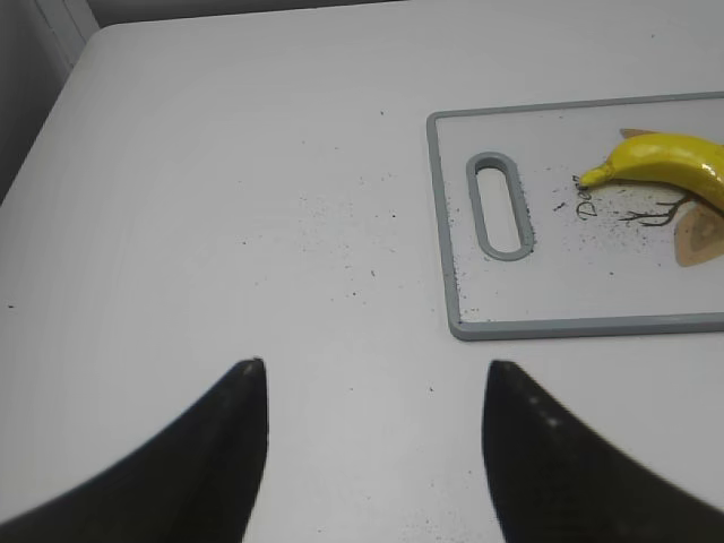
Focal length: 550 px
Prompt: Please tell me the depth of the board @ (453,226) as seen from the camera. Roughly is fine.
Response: roughly 42 centimetres

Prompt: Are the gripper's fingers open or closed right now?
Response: The gripper is open, with a wide gap between its two fingers.

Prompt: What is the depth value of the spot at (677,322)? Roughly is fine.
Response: roughly 36 centimetres

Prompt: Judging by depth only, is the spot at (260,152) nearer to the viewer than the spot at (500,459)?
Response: no

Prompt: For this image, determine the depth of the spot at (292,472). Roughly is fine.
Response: roughly 33 centimetres

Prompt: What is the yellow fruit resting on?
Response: A white board with grey edging

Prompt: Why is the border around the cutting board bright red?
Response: The border around the board isn't red; it's grey.

